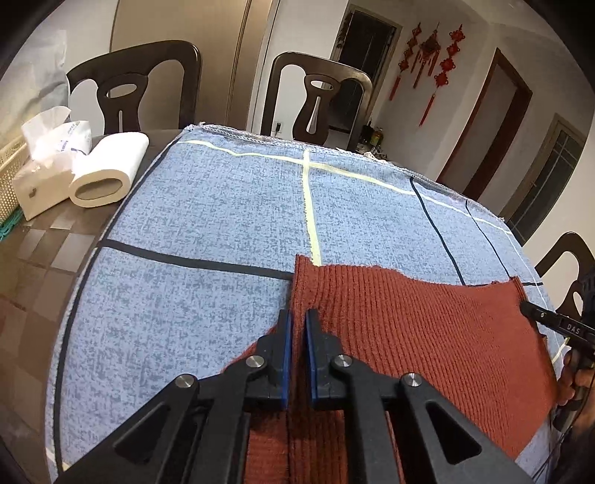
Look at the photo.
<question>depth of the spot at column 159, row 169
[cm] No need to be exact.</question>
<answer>Estimated at 19 centimeters.</answer>
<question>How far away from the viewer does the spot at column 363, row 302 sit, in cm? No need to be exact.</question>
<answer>The camera is 14 centimeters from the spot at column 363, row 302.</answer>
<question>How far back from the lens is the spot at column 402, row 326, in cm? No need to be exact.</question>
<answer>Looks like 14 centimeters.</answer>
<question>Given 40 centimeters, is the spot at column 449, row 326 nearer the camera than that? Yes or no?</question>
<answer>yes</answer>
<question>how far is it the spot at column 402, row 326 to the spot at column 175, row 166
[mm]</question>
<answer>roughly 242 millimeters</answer>
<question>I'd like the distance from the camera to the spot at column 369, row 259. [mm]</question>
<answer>It's about 183 millimeters away.</answer>
